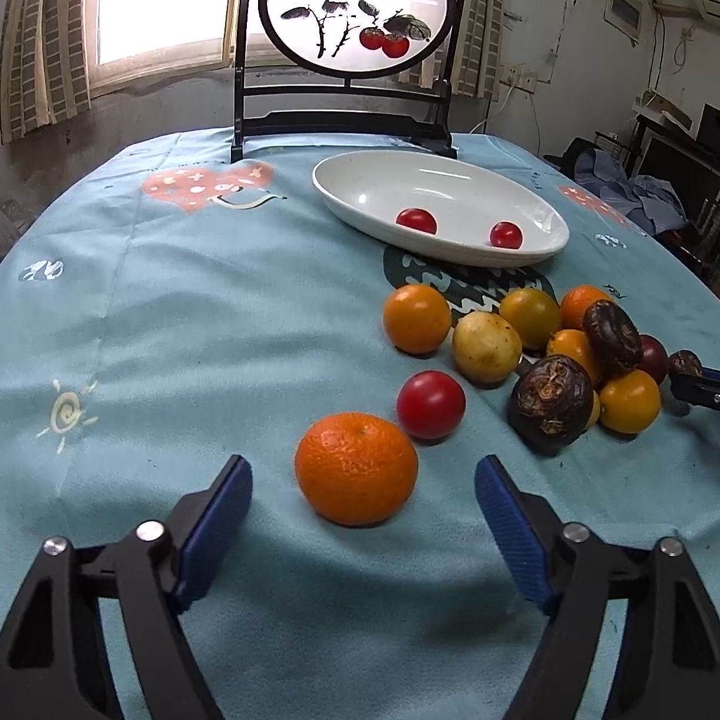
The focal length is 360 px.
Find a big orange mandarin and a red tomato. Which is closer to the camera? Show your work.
Big orange mandarin: pixel (354, 461), depth ≈ 11.6 cm
Red tomato: pixel (432, 402), depth ≈ 15.1 cm
Compare the depths: 11.6 < 15.1
Closer: big orange mandarin
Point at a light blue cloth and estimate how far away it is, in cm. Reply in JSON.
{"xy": [220, 328], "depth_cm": 19.6}
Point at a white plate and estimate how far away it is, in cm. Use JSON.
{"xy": [367, 187], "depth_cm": 36.2}
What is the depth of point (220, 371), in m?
0.176
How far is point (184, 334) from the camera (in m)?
0.190
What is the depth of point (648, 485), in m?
0.146
